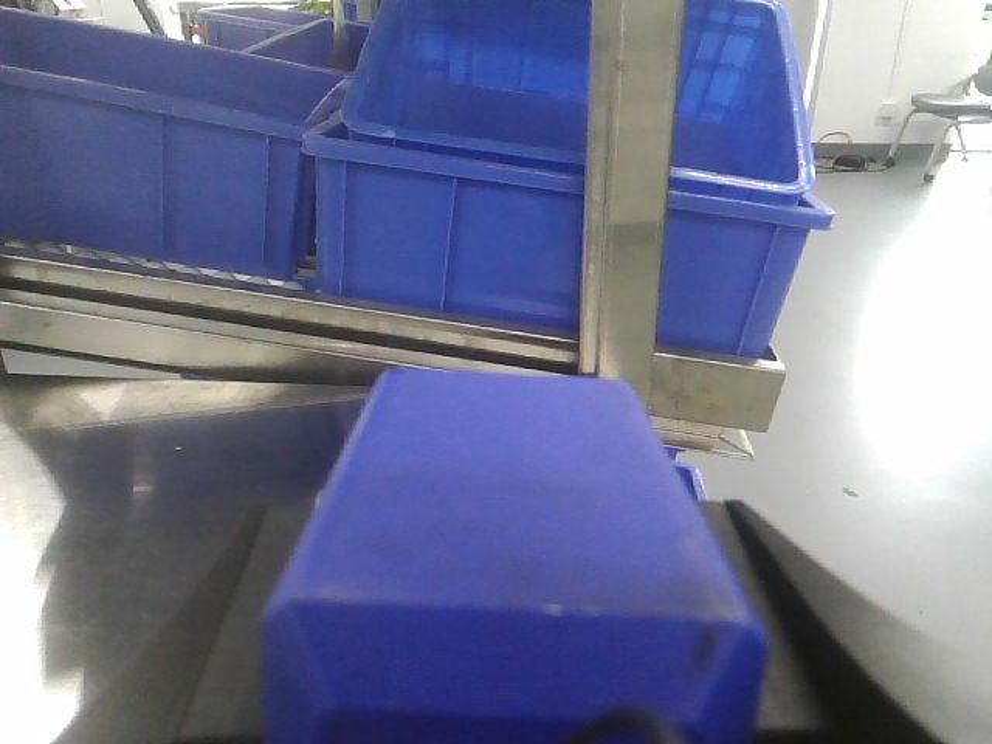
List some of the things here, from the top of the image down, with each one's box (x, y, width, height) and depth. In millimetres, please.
blue plastic bin: [343, 0, 472, 205], 952 mm
metal frame: [0, 0, 784, 456], 707 mm
blue plastic bin: [0, 9, 343, 268], 735 mm
blue plastic bin: [243, 19, 126, 51], 1078 mm
blue plastic bin: [304, 122, 528, 236], 708 mm

